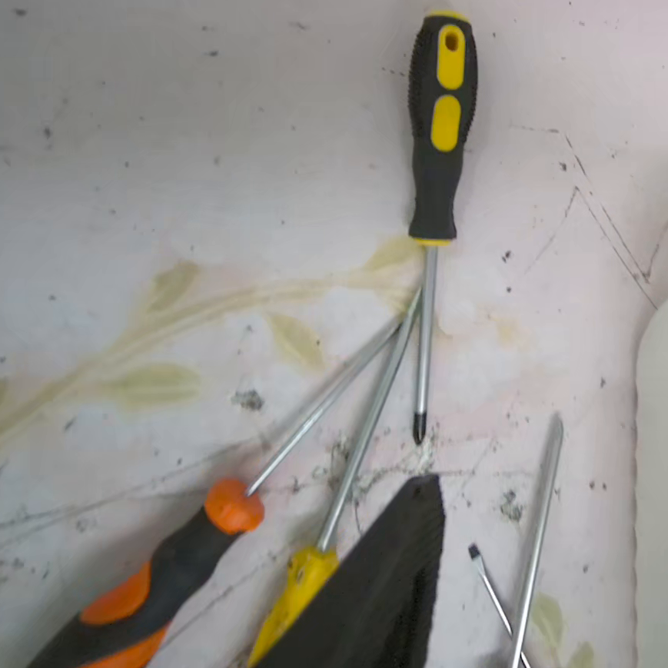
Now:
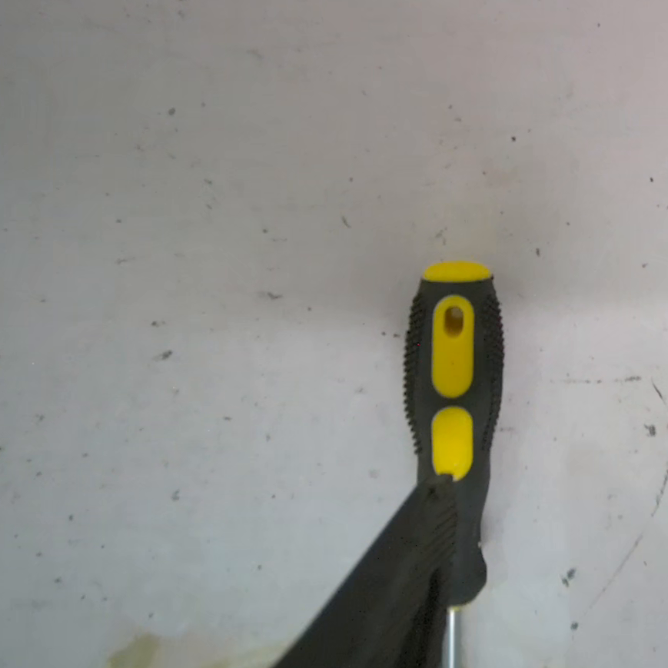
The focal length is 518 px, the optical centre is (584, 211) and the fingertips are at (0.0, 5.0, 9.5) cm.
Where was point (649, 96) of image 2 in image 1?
out of view
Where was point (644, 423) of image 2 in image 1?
[559, 161]
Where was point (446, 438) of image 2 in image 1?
[442, 120]
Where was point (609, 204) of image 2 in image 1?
[542, 13]
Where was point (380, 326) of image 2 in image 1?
[381, 63]
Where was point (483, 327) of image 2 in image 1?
[470, 51]
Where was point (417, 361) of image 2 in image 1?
[425, 63]
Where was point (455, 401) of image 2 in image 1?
[451, 92]
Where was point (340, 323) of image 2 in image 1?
[352, 56]
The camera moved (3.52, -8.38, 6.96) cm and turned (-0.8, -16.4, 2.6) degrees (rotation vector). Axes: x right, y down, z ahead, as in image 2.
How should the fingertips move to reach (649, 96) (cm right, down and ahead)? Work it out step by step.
Same point in image 1: out of view, so can't triangulate
Depth ≈ 15.7 cm
Right of the camera ≈ 2.0 cm
Down from the camera ≈ -3.3 cm
From the fingertips = (right, down, depth) - fingertips = (2.0, -3.3, 15.7) - (0.0, 5.0, 9.5) = (2.0, -8.3, 6.2) cm
Would closing now pinch that exact spot? no
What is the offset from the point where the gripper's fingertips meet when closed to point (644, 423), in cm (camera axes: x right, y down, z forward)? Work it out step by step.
Same point in image 1: (559, 161)
Lens distortion: small
Corrected for the turn = (559, 161) rotated by (0.8, 16.4, -2.6) degrees = (707, 150)
Disparity in y = 150 - 423 = -273 px
Pixels from centre = 150 - 211 = -61 px
Depth = (focal length · move down - pixels from centre · move ahead) / disparity = (518 · (-8.38) - (-61) · 6.96) / (-273) = (-4340.84 - (-424.56)) / (-273) = -3916.28 / (-273) = 14.3 cm
Right of the camera ≈ 1.7 cm
Down from the camera ≈ 5.5 cm
From the fingertips = (right, down, depth) - fingertips = (1.7, 5.5, 14.3) - (0.0, 5.0, 9.5) = (1.7, 0.5, 4.8) cm
Would closing now pinch that exact spot? no
